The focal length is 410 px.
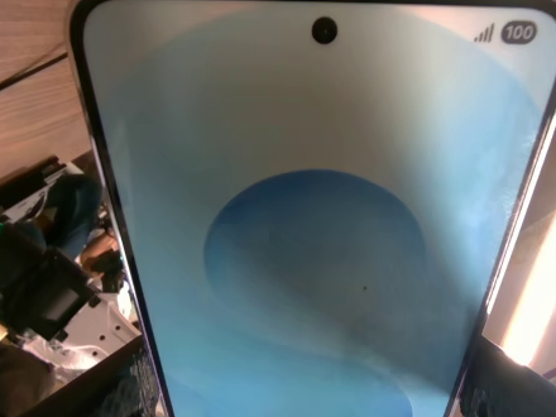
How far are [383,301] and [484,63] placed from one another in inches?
1.80

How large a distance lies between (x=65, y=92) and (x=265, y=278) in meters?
0.410

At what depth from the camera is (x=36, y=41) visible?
0.292 meters

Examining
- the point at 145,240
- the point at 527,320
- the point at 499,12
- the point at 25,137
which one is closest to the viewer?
the point at 499,12

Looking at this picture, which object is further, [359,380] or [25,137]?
[25,137]

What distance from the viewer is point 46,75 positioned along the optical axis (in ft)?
1.140

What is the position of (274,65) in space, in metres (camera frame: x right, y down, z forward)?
(0.000, -0.021, 0.061)

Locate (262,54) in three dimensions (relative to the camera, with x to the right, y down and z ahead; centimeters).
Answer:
(-0.2, -2.3, 6.1)

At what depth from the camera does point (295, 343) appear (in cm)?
8.5

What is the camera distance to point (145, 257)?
7.8 centimetres

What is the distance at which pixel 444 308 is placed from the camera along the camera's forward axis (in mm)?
78

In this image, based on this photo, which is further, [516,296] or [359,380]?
[516,296]

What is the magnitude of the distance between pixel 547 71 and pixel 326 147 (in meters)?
0.036

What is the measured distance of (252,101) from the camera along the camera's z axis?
0.064 meters

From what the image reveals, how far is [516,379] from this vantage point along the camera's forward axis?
0.067 meters

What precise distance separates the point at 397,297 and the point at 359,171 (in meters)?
0.027

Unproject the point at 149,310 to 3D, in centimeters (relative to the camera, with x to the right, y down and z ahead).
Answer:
(-2.5, 2.0, 8.4)

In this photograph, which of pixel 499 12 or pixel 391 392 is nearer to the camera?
pixel 499 12

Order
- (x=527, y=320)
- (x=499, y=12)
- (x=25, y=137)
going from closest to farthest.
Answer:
(x=499, y=12), (x=25, y=137), (x=527, y=320)

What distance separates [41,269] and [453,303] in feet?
1.623

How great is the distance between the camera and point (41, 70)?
33.6cm

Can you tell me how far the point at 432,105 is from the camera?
0.062m

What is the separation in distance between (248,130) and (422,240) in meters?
0.036
